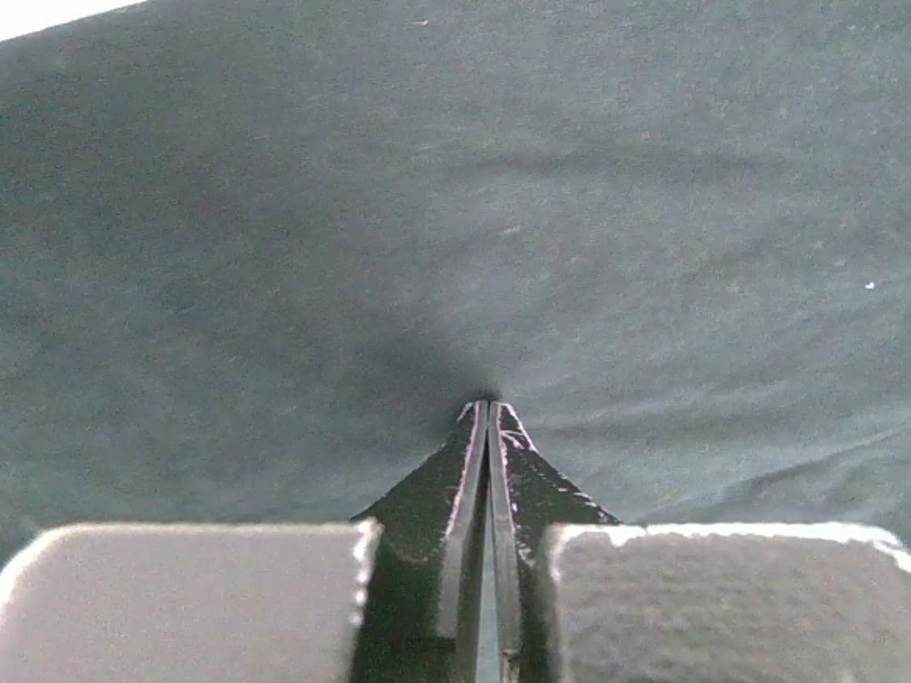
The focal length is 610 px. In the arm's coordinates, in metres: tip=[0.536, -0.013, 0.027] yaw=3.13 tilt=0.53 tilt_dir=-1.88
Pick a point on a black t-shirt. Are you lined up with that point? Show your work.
Black t-shirt: at (506, 191)
Going straight down, the gripper lands at: (485, 409)
Error right in the image ≈ 0.004 m
Error up in the image ≈ 0.053 m
Image right, in the arm's axes = (cos(yaw), sin(yaw)) = (cos(3.13), sin(3.13)) = (-1.000, 0.012)
Image up, in the arm's axes = (-sin(yaw), cos(yaw)) = (-0.012, -1.000)
Move = error right × image right + error up × image up = 0.004 × (-1.000, 0.012) + 0.053 × (-0.012, -1.000) = (-0.005, -0.053) m
New position = tip + move = (0.536, -0.013) + (-0.005, -0.053) = (0.531, -0.066) m
Length of the move = √((-0.005)² + (-0.053)²) = 0.053 m
Lined up (within 0.02 m)? 0.053 ≥ 0.02, so no
